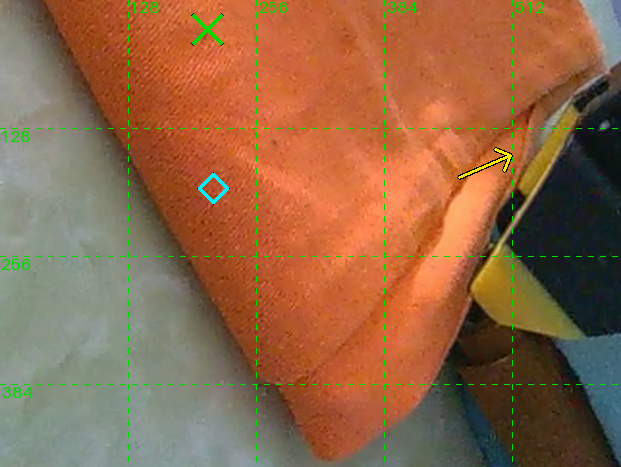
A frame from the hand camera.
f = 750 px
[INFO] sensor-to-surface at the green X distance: 21 centimetres.
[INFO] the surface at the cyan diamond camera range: 21 centimetres.
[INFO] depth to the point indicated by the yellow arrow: 36 centimetres.
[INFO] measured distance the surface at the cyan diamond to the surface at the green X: 5 centimetres.
